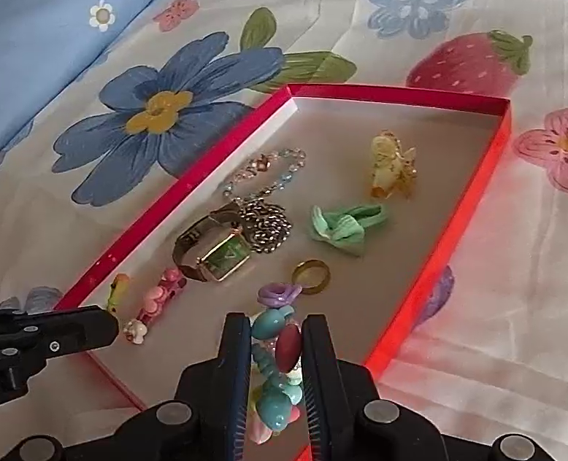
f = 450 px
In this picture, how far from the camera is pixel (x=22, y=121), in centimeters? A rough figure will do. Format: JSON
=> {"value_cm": 57}
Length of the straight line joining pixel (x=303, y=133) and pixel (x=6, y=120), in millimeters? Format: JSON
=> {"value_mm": 466}
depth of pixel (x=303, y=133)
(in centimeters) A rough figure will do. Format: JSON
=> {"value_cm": 37}
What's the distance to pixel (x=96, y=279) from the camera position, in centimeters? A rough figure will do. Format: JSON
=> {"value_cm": 31}
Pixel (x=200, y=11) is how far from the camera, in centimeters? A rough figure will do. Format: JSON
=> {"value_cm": 58}
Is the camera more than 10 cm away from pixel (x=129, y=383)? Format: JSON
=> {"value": true}
